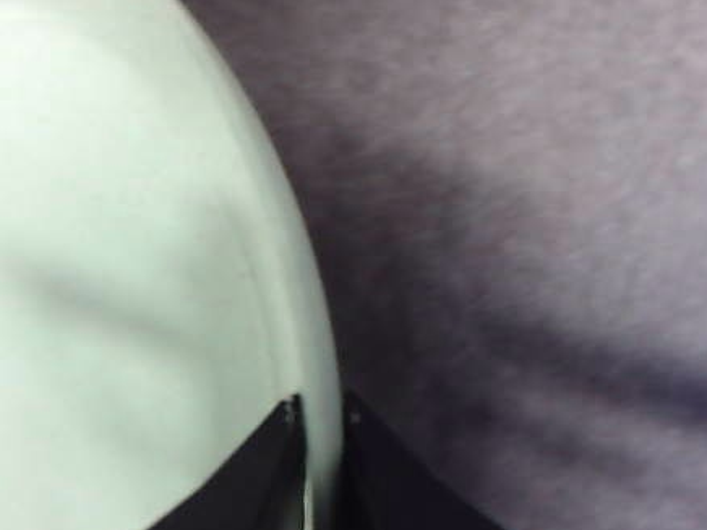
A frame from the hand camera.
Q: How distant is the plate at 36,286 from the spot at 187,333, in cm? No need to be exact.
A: 4
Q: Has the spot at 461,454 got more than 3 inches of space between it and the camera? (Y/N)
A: Y
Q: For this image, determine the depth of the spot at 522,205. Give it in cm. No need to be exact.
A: 14
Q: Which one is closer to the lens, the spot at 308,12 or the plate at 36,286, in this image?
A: spot at 308,12
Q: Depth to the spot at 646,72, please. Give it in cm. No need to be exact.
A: 13
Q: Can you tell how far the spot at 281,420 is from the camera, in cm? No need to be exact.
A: 11
